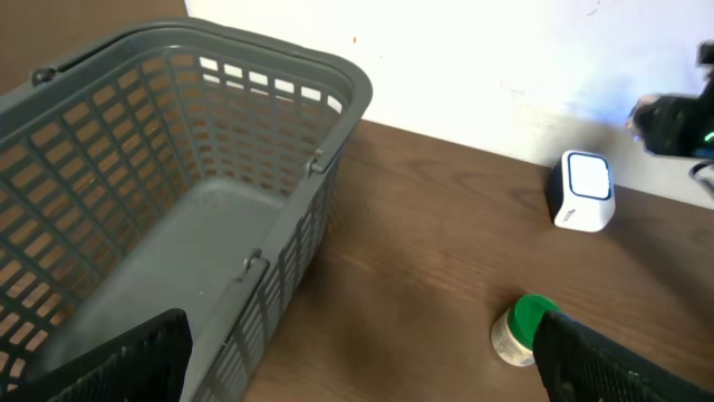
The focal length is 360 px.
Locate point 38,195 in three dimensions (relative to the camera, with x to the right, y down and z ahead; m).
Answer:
(-0.327, -0.005, 0.365)

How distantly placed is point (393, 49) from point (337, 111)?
304 mm

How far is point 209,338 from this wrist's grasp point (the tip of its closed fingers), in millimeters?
144

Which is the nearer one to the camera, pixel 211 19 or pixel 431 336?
pixel 431 336

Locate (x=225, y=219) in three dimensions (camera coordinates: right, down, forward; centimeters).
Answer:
(-21.2, 2.9, 57.3)

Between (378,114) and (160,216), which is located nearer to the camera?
(160,216)

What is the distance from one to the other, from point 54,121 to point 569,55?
0.70 metres

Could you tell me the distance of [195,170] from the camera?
577 mm

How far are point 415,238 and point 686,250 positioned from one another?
48.3cm

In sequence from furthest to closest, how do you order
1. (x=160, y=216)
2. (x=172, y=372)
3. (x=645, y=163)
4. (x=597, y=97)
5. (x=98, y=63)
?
(x=645, y=163) → (x=597, y=97) → (x=160, y=216) → (x=98, y=63) → (x=172, y=372)

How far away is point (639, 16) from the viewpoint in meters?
0.52

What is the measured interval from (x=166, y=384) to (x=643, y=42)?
2.352 ft

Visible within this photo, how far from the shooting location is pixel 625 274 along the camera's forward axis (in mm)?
589

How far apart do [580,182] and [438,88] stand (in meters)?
0.30

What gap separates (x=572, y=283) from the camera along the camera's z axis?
0.57 metres

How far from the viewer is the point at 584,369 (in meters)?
0.07

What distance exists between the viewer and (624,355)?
6.8 centimetres

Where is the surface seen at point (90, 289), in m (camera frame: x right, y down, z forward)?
(-0.346, 0.114, 0.460)

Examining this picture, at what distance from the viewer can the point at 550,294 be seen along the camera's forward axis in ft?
1.82

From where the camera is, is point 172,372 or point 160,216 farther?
point 160,216

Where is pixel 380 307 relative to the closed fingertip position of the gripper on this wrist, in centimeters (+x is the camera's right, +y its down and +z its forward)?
(3.1, 11.9, 42.4)

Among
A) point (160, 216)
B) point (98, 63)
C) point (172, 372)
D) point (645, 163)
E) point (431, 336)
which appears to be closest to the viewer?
point (172, 372)

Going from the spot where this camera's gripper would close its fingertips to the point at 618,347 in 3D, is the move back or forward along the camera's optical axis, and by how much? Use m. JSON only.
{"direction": "back", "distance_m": 0.024}

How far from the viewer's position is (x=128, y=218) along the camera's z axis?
1.584ft

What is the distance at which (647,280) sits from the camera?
22.94 inches

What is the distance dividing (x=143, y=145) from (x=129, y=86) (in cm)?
8.0

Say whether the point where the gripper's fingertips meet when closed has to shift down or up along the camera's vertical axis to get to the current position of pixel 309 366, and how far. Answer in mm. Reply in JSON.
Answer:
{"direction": "down", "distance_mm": 177}
